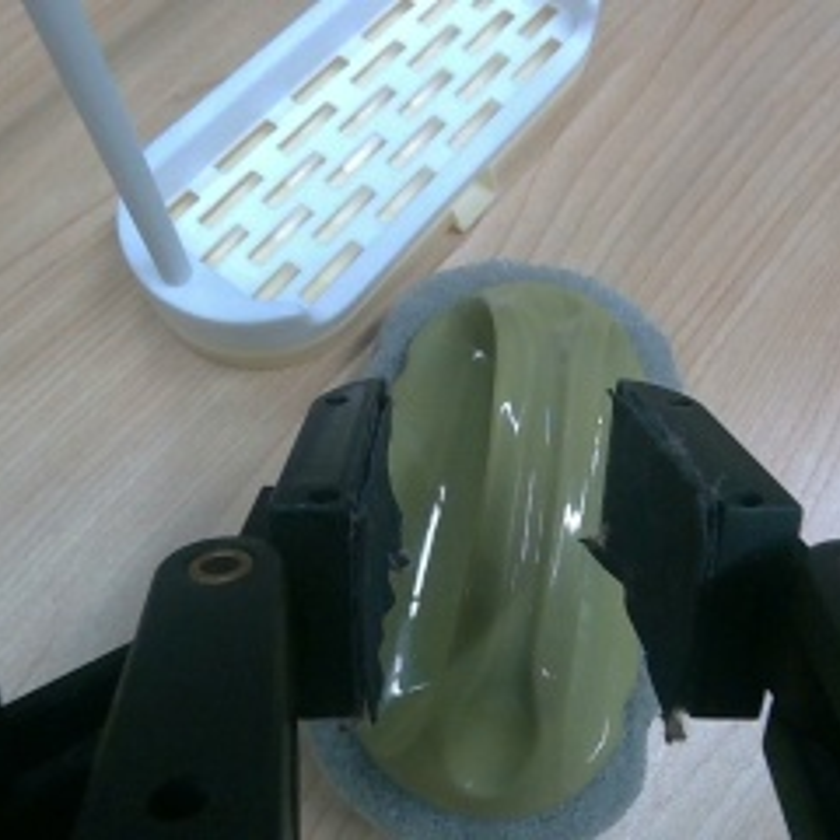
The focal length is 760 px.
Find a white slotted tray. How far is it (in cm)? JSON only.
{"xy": [330, 148], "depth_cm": 21.5}
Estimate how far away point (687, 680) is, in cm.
7.9
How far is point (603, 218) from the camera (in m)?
0.227
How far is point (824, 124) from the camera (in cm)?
24.3
